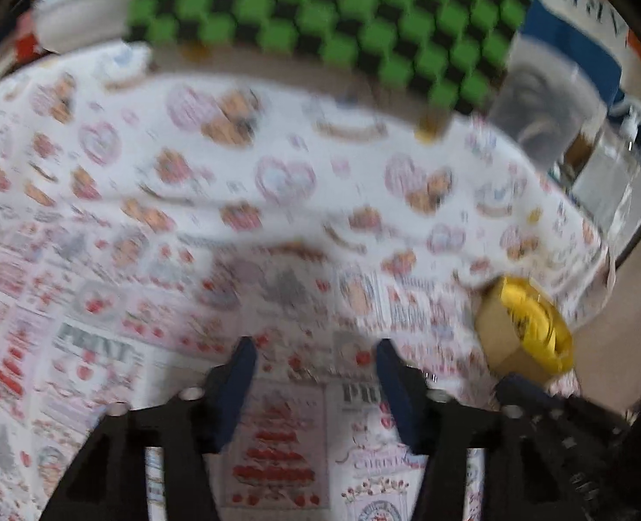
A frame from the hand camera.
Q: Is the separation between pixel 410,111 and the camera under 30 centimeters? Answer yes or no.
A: yes
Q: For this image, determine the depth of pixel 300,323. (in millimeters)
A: ~164 millimeters
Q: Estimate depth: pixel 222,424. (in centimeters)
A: ~6.5 centimeters
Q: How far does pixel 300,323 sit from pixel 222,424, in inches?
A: ~4.0 inches
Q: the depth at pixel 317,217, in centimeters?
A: ~17.8 centimeters
